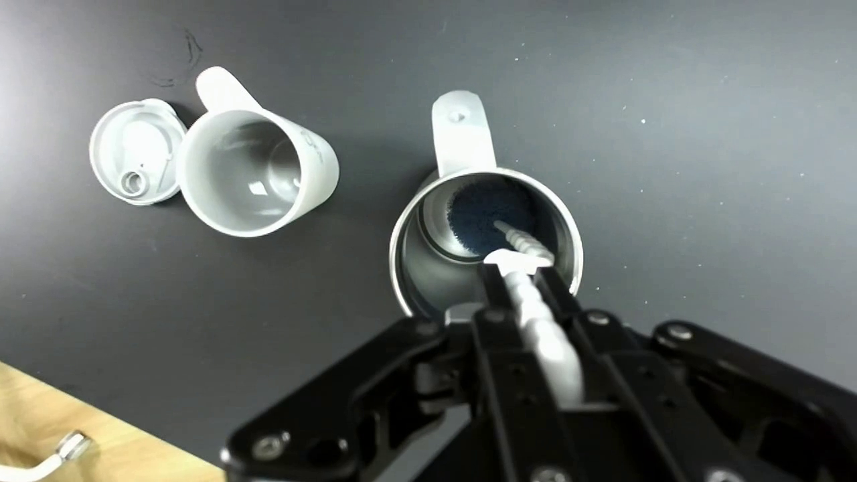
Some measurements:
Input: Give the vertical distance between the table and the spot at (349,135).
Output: 0 millimetres.
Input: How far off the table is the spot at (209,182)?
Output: 106 millimetres.
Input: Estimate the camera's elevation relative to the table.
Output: 444 millimetres.
